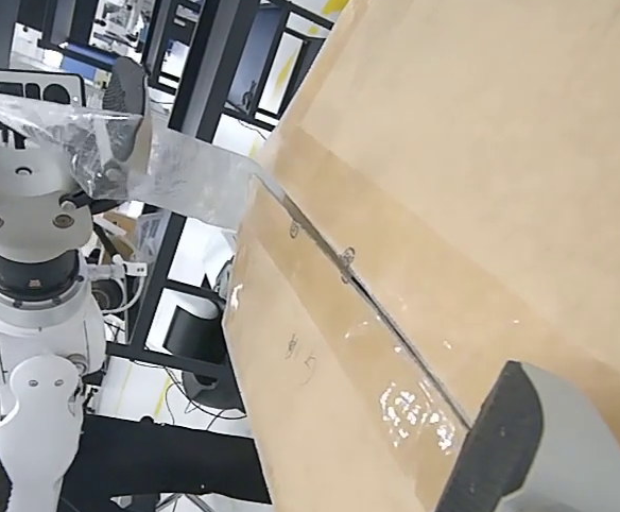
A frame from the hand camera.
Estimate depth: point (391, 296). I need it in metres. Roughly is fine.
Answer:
0.18 m
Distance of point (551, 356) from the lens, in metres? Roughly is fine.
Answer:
0.12 m
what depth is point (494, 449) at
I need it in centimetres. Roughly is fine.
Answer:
9 cm
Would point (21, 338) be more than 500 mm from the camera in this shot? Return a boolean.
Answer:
false
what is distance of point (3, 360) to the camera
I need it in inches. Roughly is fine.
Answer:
14 in
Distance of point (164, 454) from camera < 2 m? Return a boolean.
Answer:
true
